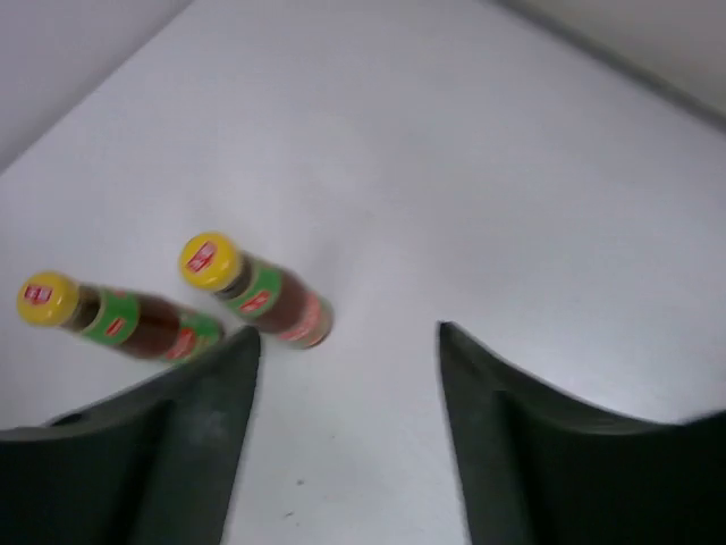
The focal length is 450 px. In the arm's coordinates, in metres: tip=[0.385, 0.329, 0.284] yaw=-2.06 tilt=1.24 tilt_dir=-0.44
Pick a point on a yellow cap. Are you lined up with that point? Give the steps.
Yellow cap: at (49, 294)
Where the gripper would land if lowered vertically: (404, 401)
Error right in the picture ≈ -0.190 m
Error up in the picture ≈ 0.047 m
Picture right, in the arm's axes = (cos(yaw), sin(yaw)) = (cos(-2.06), sin(-2.06)) = (-0.470, -0.883)
Picture up, in the arm's axes = (-sin(yaw), cos(yaw)) = (0.883, -0.470)
Move = error right × picture right + error up × picture up = -0.190 × (-0.470, -0.883) + 0.047 × (0.883, -0.470) = (0.131, 0.146) m
New position = tip + move = (0.385, 0.329) + (0.131, 0.146) = (0.516, 0.475) m
Length of the move = √(0.131² + 0.146²) = 0.196 m
Lined up (within 0.02 m)? 0.196 ≥ 0.02, so no
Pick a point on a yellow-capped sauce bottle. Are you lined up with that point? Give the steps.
Yellow-capped sauce bottle: at (255, 288)
Where the gripper would land if lowered vertically: (404, 401)
Error right in the picture ≈ -0.077 m
Error up in the picture ≈ 0.055 m
Picture right, in the arm's axes = (cos(yaw), sin(yaw)) = (cos(-2.06), sin(-2.06)) = (-0.470, -0.883)
Picture up, in the arm's axes = (-sin(yaw), cos(yaw)) = (0.883, -0.470)
Move = error right × picture right + error up × picture up = -0.077 × (-0.470, -0.883) + 0.055 × (0.883, -0.470) = (0.085, 0.042) m
New position = tip + move = (0.385, 0.329) + (0.085, 0.042) = (0.470, 0.371) m
Length of the move = √(0.085² + 0.042²) = 0.095 m
Lined up (within 0.02 m)? 0.095 ≥ 0.02, so no
